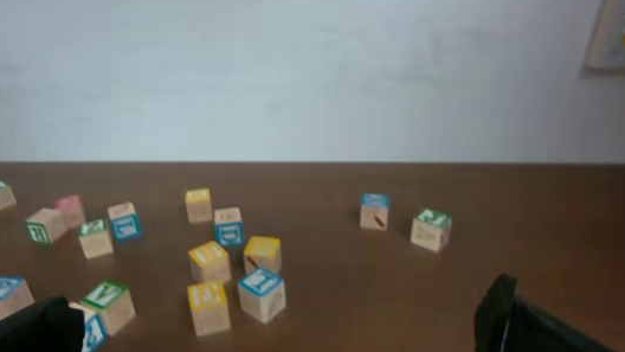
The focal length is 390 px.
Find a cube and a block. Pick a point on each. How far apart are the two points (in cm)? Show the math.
Cube: at (6, 296), depth ≈ 34.3 cm
Block: at (261, 286), depth ≈ 33.2 cm
Offset across the image ≈ 23.0 cm
Depth offset = 34.3 − 33.2 = 1.1 cm
Straight-line distance = √(offset across the image² + depth offset²) = √(23.0² + 1.1²) = 23.0 cm
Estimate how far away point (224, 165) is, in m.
0.648
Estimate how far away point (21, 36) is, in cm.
61.9
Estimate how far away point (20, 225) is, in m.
0.513
